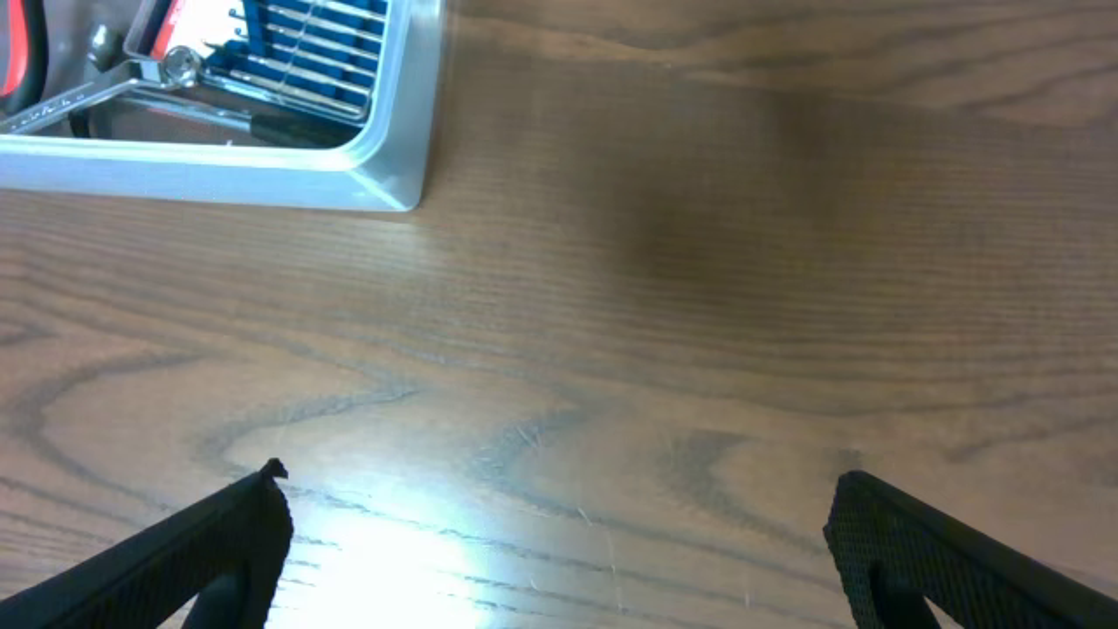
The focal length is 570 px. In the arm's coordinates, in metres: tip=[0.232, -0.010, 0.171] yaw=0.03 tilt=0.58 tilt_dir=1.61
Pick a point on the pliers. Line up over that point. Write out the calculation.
Pliers: pixel (28, 67)
Going straight down, the gripper lands at: (558, 442)
Offset right in the image ≈ -0.277 m
Offset up in the image ≈ 0.190 m
Image right, in the arm's axes = (cos(yaw), sin(yaw)) = (cos(0.03), sin(0.03)) = (1.000, 0.030)
Image up, in the arm's axes = (-sin(yaw), cos(yaw)) = (-0.030, 1.000)
Move = offset right × image right + offset up × image up = -0.277 × (1.000, 0.030) + 0.190 × (-0.030, 1.000) = (-0.283, 0.182) m
New position = tip + move = (0.232, -0.010) + (-0.283, 0.182) = (-0.051, 0.172) m
Distance to move = √((-0.283)² + 0.182²) = 0.336 m
Lined up to begin with (within 0.02 m)? 0.336 ≥ 0.02, so no
